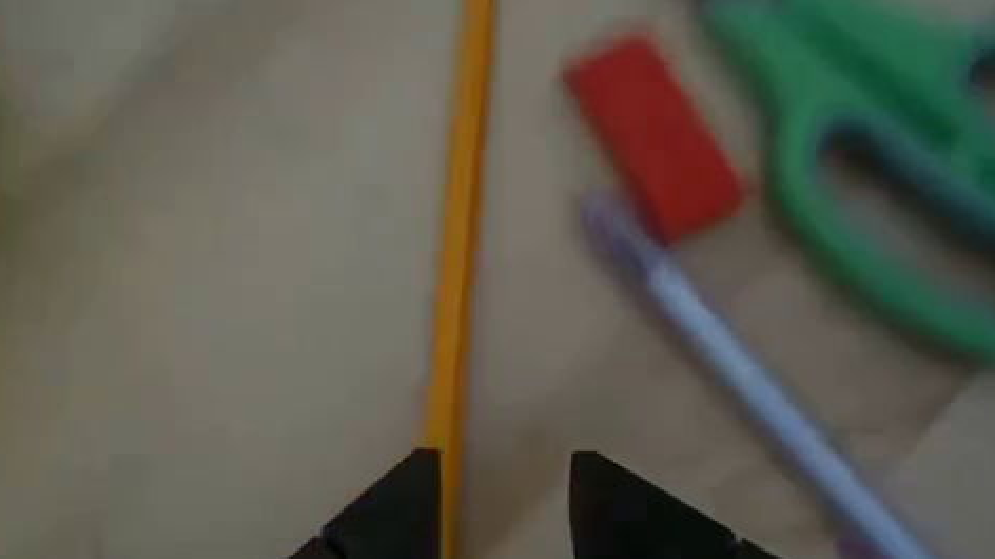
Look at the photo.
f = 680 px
Query: how wide would u say the red eraser is
Result: Maybe 2.1 cm.
Query: The red eraser seen at column 658, row 140 to the green-handled scissors seen at column 859, row 68, how far?
Result: About 4.5 cm apart.
Query: Need to know how long the red eraser is before moving on.
Result: Somewhere around 4.6 cm.
Query: Please tell me the depth of the green-handled scissors as seen from the camera.
Result: About 14.6 cm from the camera.
Query: How far off is the red eraser from whoever took this picture?
Result: About 14.9 cm.
